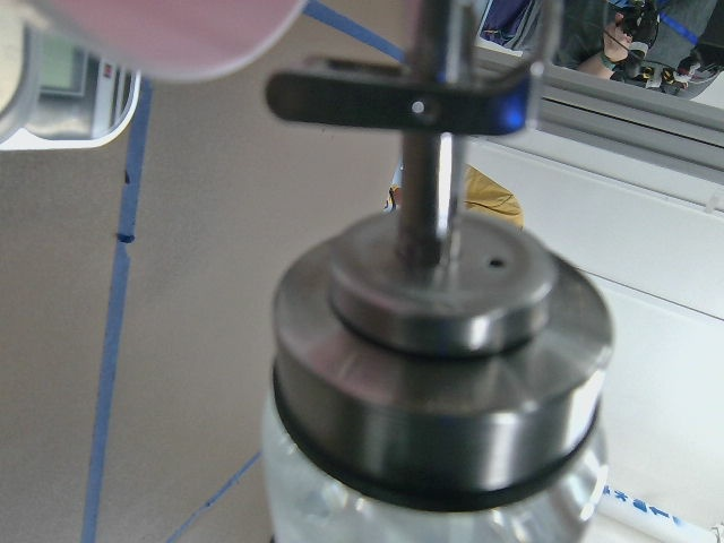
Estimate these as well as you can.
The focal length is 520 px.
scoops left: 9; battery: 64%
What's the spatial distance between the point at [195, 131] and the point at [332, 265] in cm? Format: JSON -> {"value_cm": 14.7}
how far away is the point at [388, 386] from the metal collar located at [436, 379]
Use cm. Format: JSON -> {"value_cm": 1.2}
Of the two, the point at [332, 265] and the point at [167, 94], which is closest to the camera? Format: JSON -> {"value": "point at [332, 265]"}
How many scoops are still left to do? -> There are 9 scoops left.
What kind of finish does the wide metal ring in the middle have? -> Shiny brushed metal
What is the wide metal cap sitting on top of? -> The metal cap is on top of a clear, see-through container.
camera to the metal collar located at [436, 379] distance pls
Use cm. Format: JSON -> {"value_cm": 13.0}
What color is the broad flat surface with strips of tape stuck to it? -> Brownish grey
